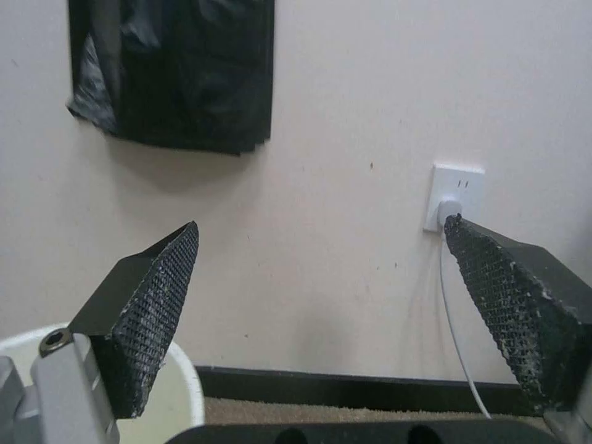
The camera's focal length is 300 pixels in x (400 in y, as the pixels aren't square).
Q1. Could you estimate how far the surface at column 407, row 403 is from the camera? A rough figure will do. Reply in plain English.
A1. The depth is 62 cm.

Q2. Could you estimate how far the surface at column 288, row 46 is from the camera? A rough figure will do. Reply in plain English.
A2. The depth is 46 cm.

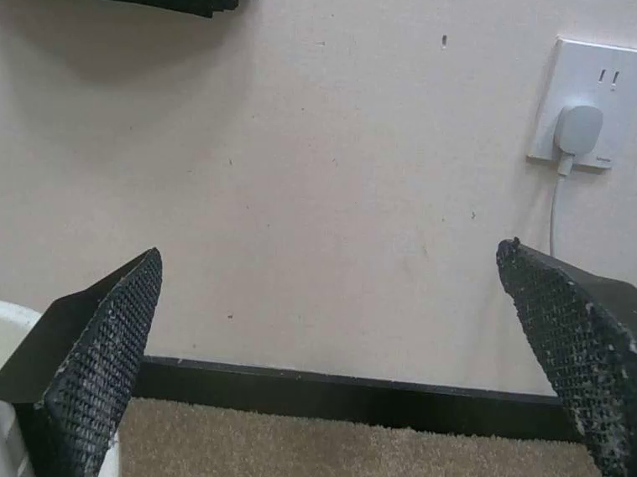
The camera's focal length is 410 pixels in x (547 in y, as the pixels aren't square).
Q3. Could you estimate how far the surface at column 315, row 117 is from the camera? A rough figure will do. Reply in plain English.
A3. The depth is 42 cm.

Q4. Could you estimate how far the surface at column 401, row 35 is from the camera? A rough figure will do. Reply in plain English.
A4. The depth is 40 cm.

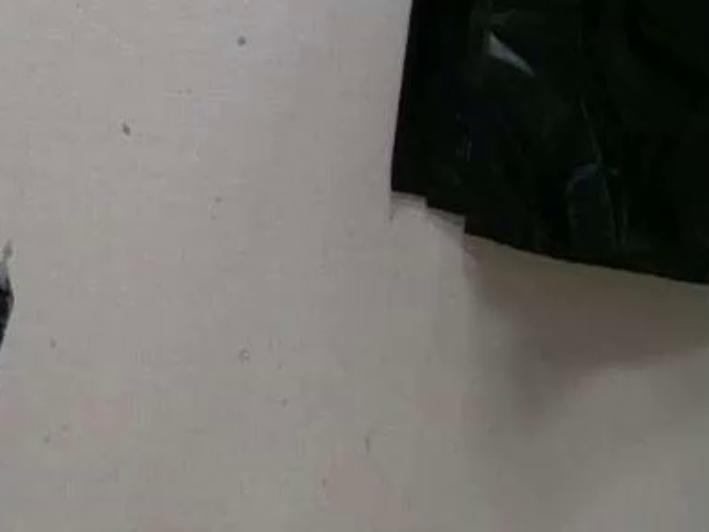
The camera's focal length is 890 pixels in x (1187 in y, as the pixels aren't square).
Q5. Could you estimate how far the surface at column 446, row 388 is from the camera? A rough figure will do. Reply in plain English.
A5. The depth is 53 cm.

Q6. Could you estimate how far the surface at column 424, row 368 is from the camera? A rough figure will do. Reply in plain English.
A6. The depth is 53 cm.

